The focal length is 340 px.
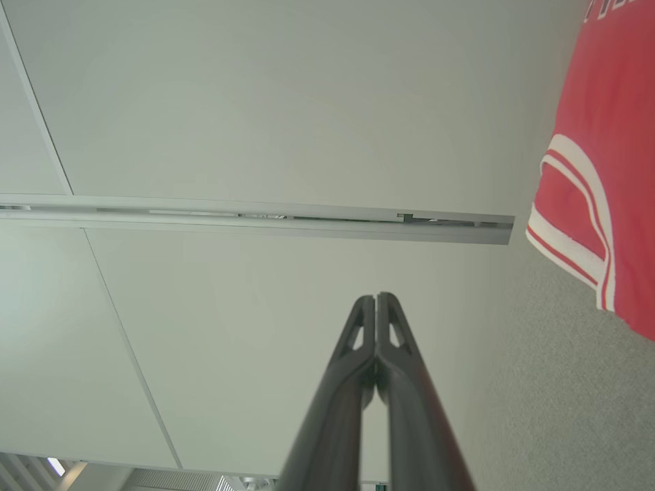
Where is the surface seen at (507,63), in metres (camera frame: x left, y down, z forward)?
(-0.319, -0.325, 0.590)

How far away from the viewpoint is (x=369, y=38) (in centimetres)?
62.2

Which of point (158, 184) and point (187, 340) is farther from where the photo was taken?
point (187, 340)

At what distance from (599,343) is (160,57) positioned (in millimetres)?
814

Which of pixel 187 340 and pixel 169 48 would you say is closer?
pixel 169 48

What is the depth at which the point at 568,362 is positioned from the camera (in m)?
0.241

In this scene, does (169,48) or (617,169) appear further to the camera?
(169,48)

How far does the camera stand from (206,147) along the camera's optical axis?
765 mm

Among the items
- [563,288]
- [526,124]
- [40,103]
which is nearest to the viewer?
[563,288]

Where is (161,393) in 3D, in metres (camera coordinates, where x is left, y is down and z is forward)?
(0.532, 0.476, 1.128)

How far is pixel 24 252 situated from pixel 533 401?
1225mm

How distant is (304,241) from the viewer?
0.817 meters

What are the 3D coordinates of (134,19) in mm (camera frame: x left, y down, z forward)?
(344, -404, 674)

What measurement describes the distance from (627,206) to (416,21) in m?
0.585

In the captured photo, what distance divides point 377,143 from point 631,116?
57.8 centimetres

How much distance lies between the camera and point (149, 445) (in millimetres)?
1265

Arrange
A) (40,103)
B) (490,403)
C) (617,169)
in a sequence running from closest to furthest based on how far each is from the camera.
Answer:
(617,169)
(490,403)
(40,103)

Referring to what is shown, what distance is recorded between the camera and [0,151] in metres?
0.847

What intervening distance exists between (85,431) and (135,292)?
75.2cm

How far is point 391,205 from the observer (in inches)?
29.26

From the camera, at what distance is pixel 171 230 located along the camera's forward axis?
34.33 inches

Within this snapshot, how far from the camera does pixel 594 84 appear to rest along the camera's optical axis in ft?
0.553

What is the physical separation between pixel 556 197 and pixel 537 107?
532mm
